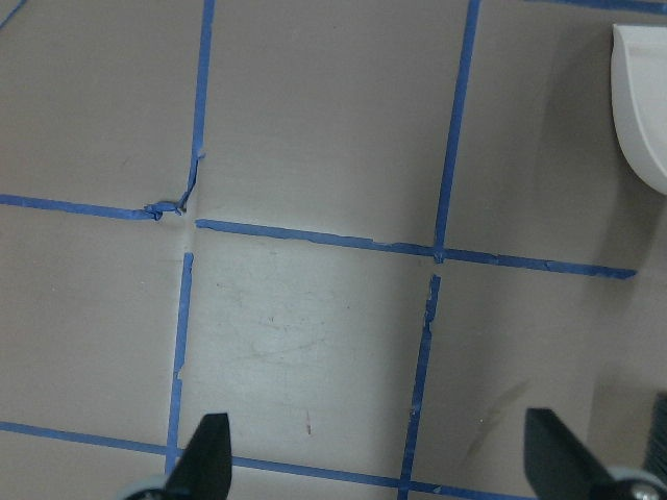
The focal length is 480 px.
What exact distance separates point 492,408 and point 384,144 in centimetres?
27.7

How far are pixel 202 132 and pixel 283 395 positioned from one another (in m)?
0.268

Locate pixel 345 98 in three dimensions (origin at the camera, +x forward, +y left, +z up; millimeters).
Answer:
(448, -8, 142)

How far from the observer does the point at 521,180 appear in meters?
0.448

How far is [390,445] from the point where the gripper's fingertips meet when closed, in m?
0.353

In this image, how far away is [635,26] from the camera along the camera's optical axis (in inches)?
16.78

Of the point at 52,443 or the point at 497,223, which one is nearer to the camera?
the point at 497,223

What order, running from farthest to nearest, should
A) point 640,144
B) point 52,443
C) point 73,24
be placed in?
point 52,443, point 73,24, point 640,144

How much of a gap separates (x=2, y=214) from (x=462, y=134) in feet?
1.491

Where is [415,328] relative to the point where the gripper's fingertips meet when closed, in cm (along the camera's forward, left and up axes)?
(30.9, -6.4, -1.7)

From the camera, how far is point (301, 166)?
0.457m

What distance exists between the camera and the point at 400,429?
1.577 ft

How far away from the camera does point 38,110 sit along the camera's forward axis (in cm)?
46.5

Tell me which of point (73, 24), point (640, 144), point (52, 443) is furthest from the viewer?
point (52, 443)

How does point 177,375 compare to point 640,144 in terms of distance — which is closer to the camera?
point 640,144

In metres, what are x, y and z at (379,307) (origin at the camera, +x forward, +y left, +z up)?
(0.469, -0.042, -0.054)

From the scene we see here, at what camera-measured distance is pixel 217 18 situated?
44.7cm

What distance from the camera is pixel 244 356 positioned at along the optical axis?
482 millimetres

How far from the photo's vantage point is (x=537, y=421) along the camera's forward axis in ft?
0.448

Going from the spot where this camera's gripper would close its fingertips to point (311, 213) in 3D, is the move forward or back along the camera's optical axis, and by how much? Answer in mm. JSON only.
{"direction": "forward", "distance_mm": 302}

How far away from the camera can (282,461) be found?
491 mm

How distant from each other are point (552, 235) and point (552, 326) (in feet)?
0.285

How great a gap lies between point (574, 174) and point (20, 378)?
0.584m

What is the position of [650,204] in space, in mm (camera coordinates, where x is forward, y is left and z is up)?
(444, -289, 44)

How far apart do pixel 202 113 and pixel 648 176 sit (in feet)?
1.338

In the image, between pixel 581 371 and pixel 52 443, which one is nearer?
pixel 581 371

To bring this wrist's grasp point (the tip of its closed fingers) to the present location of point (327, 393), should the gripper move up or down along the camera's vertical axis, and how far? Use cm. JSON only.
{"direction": "down", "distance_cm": 8.3}
